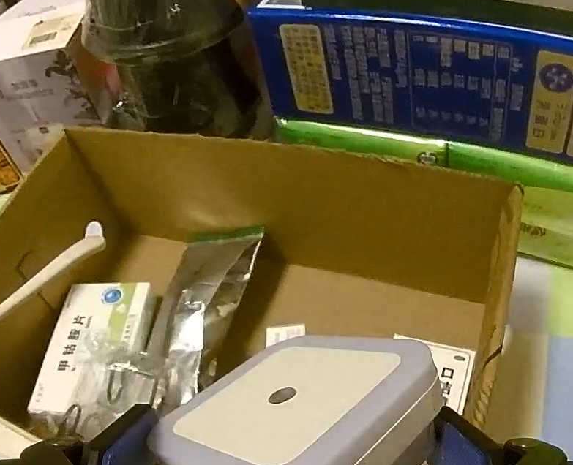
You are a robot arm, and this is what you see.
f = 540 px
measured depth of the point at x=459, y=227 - 0.322 m
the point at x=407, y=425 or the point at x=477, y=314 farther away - The point at x=477, y=314
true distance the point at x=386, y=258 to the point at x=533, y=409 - 0.145 m
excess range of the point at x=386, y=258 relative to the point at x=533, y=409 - 0.056 m
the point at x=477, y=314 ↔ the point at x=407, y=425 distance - 0.286 m
